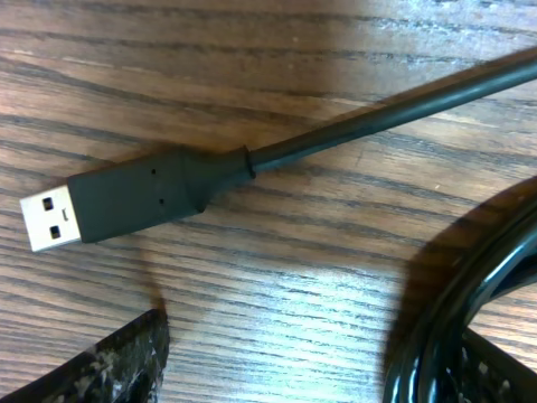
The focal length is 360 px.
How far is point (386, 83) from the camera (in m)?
0.071
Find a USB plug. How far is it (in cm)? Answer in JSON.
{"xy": [48, 212], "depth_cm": 7.8}
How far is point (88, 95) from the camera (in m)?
0.072
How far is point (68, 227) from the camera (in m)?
0.078
